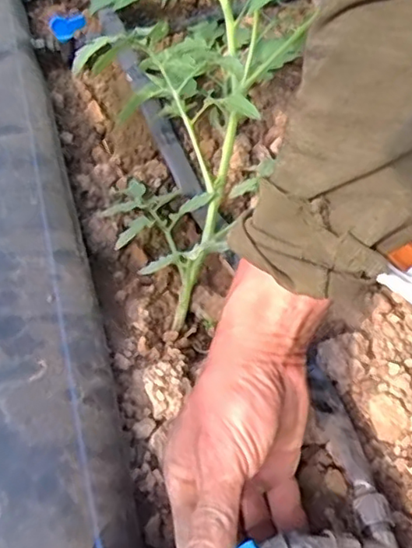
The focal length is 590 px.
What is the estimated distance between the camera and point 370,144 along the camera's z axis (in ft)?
0.994

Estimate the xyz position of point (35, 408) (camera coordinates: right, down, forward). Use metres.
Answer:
(-0.110, 0.084, 0.398)

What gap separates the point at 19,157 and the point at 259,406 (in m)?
0.342

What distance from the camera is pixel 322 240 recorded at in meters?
0.329

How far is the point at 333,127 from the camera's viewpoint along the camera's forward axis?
0.310 metres

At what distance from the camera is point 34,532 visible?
0.353m

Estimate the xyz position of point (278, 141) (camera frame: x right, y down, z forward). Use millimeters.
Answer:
(84, -154, 660)

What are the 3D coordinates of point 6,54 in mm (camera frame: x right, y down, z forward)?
(-233, -259, 664)

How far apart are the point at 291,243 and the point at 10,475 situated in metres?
0.216

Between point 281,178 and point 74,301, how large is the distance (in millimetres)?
205

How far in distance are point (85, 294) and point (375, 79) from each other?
28.3 cm

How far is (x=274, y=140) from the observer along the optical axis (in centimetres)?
66.1

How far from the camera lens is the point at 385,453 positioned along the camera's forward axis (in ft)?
1.476

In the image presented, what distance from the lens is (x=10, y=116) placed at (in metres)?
0.591

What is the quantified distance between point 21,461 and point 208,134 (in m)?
0.409

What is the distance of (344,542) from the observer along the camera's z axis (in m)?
0.369

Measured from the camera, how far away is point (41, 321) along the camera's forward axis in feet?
1.451

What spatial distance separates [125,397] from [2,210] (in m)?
0.188
